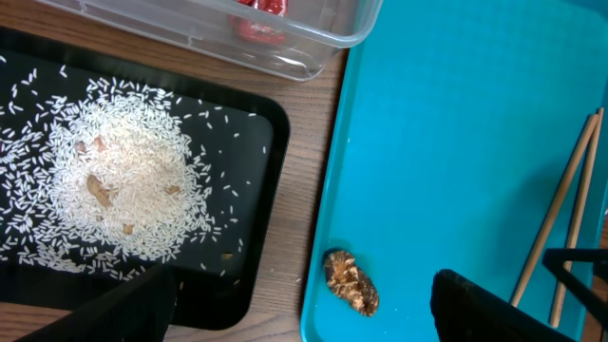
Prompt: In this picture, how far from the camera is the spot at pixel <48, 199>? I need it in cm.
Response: 24.7 cm

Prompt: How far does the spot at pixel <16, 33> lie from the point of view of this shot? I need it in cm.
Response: 22.5 cm

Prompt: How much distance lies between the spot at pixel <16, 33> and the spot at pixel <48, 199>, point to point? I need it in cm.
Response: 12.6 cm

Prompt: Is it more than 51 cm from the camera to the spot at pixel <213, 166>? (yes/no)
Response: No

